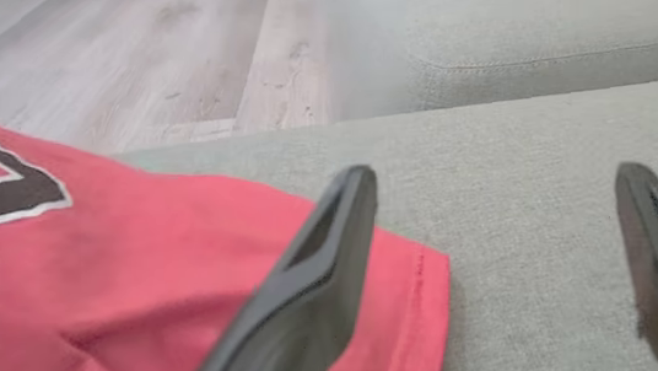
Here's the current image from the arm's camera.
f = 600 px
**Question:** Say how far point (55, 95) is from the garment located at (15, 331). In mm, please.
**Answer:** roughly 1455 mm

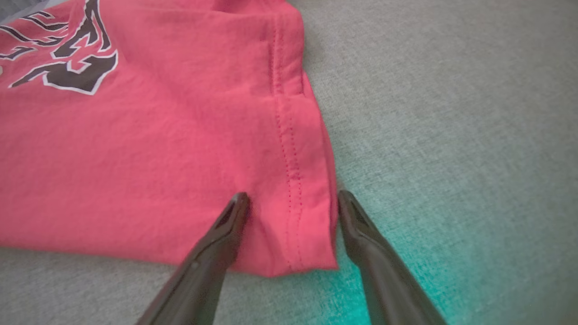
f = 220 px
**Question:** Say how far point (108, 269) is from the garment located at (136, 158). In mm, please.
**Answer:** roughly 53 mm

